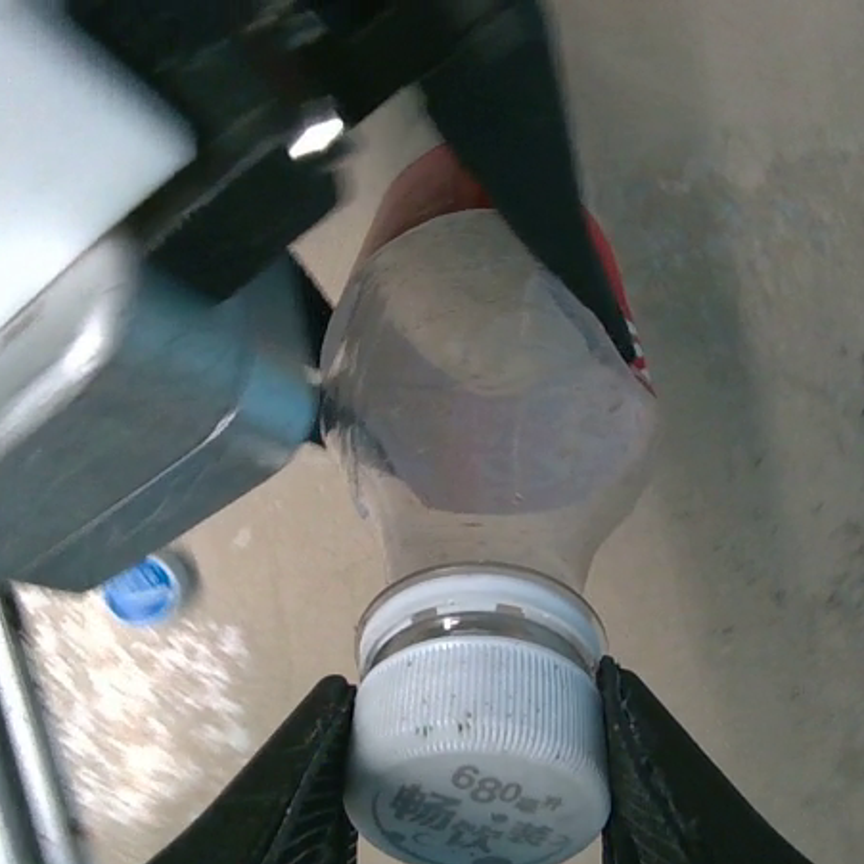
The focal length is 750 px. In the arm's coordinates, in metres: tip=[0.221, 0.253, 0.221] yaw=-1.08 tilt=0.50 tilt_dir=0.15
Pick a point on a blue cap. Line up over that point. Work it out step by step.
Blue cap: at (142, 589)
Spot straight below the gripper: (477, 711)
Gap right in the picture ≈ -0.094 m
Gap up in the picture ≈ -0.019 m (as if seen from straight overhead; perspective puts the point's pixel above the landing spot)
Picture right, in the arm's axes = (cos(yaw), sin(yaw)) = (cos(-1.08), sin(-1.08)) = (0.471, -0.882)
Picture up, in the arm's axes = (-sin(yaw), cos(yaw)) = (0.882, 0.471)
Move = gap right * picture right + gap up * picture up = -0.094 * (0.471, -0.882) + (-0.019) * (0.882, 0.471) = (-0.061, 0.074) m
Target = tip + move = (0.221, 0.253) + (-0.061, 0.074) = (0.160, 0.327) m
Distance to move = sqrt((-0.061)^2 + 0.074^2) = 0.096 m
Lined up before moving (within 0.02 m)? 0.096 >= 0.02, so no
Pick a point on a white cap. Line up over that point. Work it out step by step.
White cap: at (476, 736)
Spot straight below the gripper: (477, 711)
Gap right in the picture ≈ -0.004 m
Gap up in the picture ≈ 0.003 m
Picture right, in the arm's axes = (cos(yaw), sin(yaw)) = (cos(-1.08), sin(-1.08)) = (0.471, -0.882)
Picture up, in the arm's axes = (-sin(yaw), cos(yaw)) = (0.882, 0.471)
Move = gap right * picture right + gap up * picture up = -0.004 * (0.471, -0.882) + 0.003 * (0.882, 0.471) = (0.001, 0.005) m
Target = tip + move = (0.221, 0.253) + (0.001, 0.005) = (0.222, 0.258) m
Distance to move = sqrt(0.001^2 + 0.005^2) = 0.005 m
Lined up before moving (within 0.02 m)? 0.005 < 0.02, so yes
